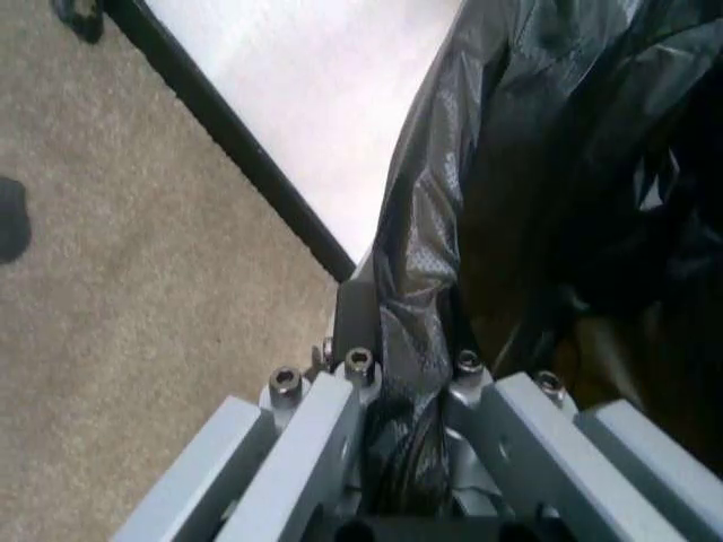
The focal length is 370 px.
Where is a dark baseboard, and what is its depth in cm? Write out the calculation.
Position in the image: (279, 194)
Edges: (220, 145), (243, 125)
Span in the image = √((243 - 220)² + (145 - 125)²) = 30 px
True span ≈ 4.2 cm
Depth = focal length · true span / span in the image = 370 · 4.2 / 30 = 51.8 cm
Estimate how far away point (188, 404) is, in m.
0.42
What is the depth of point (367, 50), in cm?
37.8
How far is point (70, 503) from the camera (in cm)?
32.5
